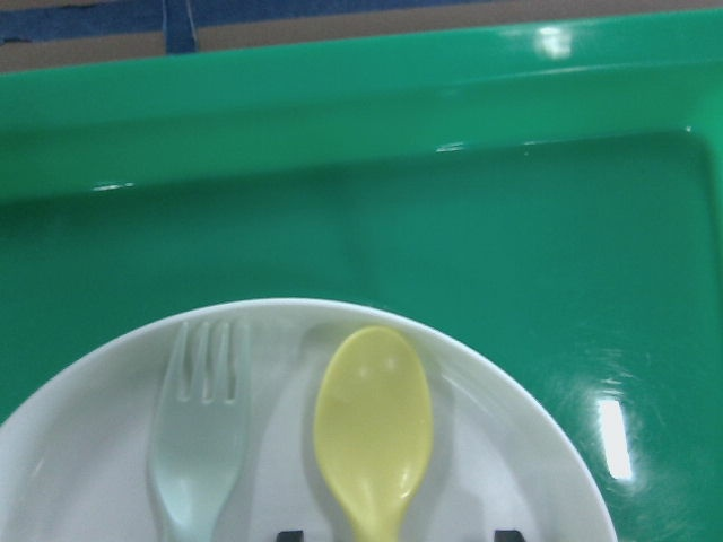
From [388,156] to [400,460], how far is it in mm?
90

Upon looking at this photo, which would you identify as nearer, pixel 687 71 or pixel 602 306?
pixel 687 71

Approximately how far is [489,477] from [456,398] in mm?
27

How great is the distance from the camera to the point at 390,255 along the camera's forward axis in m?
0.161

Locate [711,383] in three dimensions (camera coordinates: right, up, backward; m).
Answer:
(0.114, -0.036, -0.170)

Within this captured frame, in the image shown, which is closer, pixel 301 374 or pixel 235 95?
pixel 235 95

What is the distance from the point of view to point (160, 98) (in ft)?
0.413

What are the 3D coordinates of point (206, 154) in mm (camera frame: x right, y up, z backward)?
(-45, 34, -151)

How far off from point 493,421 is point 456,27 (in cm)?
12.2

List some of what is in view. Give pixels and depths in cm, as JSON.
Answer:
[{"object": "white plate", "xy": [103, 453], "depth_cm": 15.5}, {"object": "green tray", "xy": [452, 226], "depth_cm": 16.2}, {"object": "pale-yellow spoon", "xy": [373, 424], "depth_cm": 15.2}, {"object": "pale grey-green fork", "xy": [201, 442], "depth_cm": 15.4}]

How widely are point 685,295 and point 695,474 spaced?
5.9 centimetres

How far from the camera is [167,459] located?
0.505ft

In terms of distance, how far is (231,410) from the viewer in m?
0.155

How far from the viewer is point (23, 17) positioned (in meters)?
0.154

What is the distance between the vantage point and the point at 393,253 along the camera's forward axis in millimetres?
161

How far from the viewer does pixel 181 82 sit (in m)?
0.126

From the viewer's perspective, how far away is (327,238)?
0.523 ft
